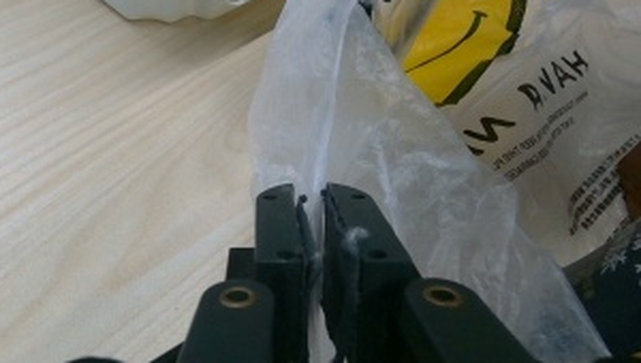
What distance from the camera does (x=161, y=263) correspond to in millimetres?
160

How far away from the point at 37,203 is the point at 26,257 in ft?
0.075

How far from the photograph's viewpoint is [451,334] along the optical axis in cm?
6.4

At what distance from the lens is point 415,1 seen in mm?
184

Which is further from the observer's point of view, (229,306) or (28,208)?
(28,208)

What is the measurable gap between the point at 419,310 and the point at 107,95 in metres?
0.187

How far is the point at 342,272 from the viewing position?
83 millimetres

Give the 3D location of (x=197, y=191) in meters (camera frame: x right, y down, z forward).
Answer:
(-0.049, 0.004, 0.182)

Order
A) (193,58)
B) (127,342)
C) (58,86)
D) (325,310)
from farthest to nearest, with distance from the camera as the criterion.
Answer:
(193,58), (58,86), (127,342), (325,310)

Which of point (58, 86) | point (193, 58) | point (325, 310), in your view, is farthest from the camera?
point (193, 58)

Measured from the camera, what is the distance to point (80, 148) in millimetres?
185

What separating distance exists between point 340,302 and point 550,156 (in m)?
0.168

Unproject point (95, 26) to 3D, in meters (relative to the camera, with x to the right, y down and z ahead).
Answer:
(-0.118, -0.081, 0.233)

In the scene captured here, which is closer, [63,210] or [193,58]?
[63,210]

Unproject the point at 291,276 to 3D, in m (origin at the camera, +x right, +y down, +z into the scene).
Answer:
(-0.005, 0.016, 0.078)

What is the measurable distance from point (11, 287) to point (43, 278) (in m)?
0.010

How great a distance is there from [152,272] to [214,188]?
42 mm

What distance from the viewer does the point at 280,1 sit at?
273 millimetres

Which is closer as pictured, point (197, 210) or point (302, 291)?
point (302, 291)

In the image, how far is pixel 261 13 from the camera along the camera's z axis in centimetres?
26.2

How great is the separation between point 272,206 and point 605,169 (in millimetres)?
176

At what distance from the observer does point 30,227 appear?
15.9cm

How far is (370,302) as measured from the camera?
0.255ft
